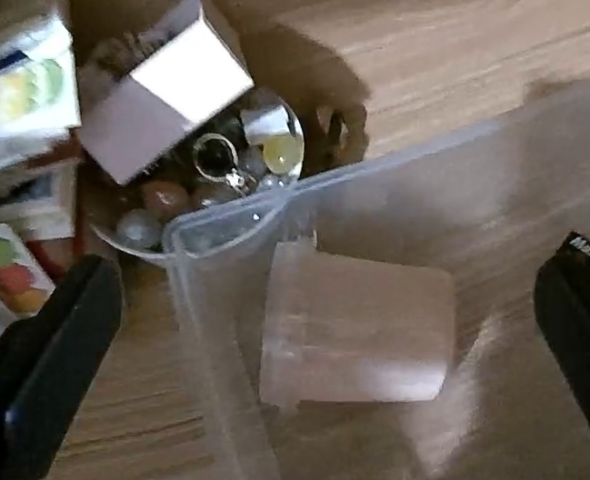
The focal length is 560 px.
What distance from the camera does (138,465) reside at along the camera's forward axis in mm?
230

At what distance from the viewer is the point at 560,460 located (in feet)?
0.68

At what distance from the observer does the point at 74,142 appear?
18.4cm

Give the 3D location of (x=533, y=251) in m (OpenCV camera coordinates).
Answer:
(0.118, 0.010, 0.264)

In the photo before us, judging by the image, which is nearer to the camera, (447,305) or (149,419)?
(447,305)

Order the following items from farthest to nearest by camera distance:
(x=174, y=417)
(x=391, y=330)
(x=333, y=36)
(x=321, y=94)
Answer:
(x=321, y=94) → (x=333, y=36) → (x=174, y=417) → (x=391, y=330)

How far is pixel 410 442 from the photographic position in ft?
0.73

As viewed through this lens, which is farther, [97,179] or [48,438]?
[97,179]

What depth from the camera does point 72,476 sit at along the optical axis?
0.23 meters

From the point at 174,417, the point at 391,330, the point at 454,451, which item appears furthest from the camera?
the point at 174,417

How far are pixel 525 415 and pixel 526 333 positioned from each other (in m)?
0.04

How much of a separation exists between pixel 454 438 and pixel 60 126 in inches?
7.57

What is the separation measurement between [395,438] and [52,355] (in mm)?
172

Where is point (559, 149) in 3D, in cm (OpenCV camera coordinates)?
(12.6, -3.9, 24.4)

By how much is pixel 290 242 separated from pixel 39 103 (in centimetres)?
10.3

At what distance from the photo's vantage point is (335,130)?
31.3 centimetres

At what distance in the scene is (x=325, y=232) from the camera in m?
0.24

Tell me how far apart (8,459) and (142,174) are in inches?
6.75

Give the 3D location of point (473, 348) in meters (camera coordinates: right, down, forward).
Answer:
(0.079, 0.052, 0.242)

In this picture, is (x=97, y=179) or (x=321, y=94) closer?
(x=97, y=179)

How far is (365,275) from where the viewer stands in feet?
0.66

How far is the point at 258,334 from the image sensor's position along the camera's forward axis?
0.837 feet

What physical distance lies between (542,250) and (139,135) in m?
0.20
